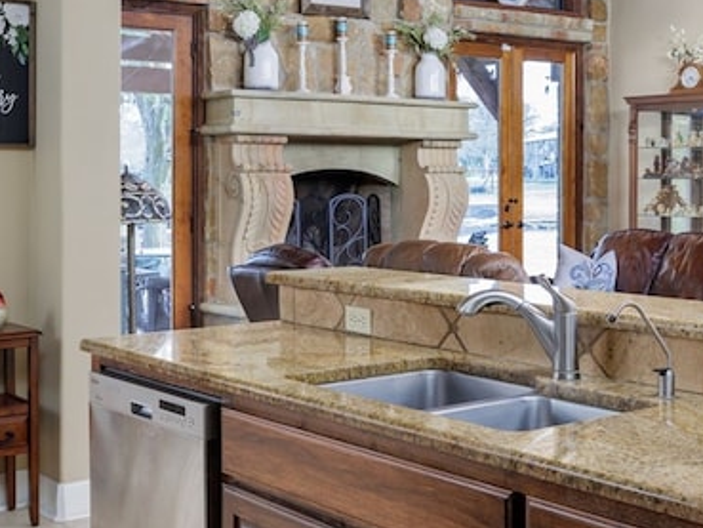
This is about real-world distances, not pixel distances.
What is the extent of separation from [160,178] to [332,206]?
48.7 inches

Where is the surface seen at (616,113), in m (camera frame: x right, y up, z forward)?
(2.03, 1.15, 8.53)

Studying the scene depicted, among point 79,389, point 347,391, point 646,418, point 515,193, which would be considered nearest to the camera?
point 646,418

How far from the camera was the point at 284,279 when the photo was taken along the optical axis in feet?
11.1

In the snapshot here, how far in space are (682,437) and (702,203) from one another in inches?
237

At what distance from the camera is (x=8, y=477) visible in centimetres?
464

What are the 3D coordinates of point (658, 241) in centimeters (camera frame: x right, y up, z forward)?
(165, 12, 599)

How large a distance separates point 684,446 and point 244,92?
4850 millimetres

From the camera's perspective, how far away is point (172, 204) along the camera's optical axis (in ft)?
21.5

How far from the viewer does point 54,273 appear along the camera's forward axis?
14.9 feet

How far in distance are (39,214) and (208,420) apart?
2380mm

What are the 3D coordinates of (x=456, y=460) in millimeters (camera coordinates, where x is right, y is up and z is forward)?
(174, -325, 1886)

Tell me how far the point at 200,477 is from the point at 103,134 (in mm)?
2344

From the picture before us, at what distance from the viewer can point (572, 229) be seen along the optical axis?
8.36 m

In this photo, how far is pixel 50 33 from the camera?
448 centimetres

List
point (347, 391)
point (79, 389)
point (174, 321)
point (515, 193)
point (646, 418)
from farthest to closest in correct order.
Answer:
1. point (515, 193)
2. point (174, 321)
3. point (79, 389)
4. point (347, 391)
5. point (646, 418)

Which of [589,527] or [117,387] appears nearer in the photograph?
[589,527]

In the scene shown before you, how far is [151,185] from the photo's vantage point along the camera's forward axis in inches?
254

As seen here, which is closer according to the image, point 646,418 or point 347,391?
point 646,418

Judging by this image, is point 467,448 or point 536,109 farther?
point 536,109

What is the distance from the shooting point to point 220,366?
2610mm

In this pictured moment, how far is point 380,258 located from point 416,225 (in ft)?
7.39

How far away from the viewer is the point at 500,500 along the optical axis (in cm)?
179
